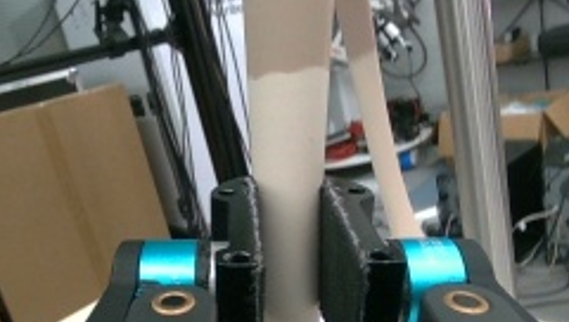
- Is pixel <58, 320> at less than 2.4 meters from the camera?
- yes
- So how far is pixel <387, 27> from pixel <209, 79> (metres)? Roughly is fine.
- They're about 1.7 meters apart.
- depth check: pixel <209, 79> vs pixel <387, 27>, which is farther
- Pixel <387, 27> is the more distant one.
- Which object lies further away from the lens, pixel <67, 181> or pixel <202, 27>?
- Probably pixel <67, 181>.
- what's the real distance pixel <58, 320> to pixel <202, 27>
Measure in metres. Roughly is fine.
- About 1.3 meters apart.
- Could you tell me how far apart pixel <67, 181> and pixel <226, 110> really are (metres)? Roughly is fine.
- The distance is about 0.8 meters.
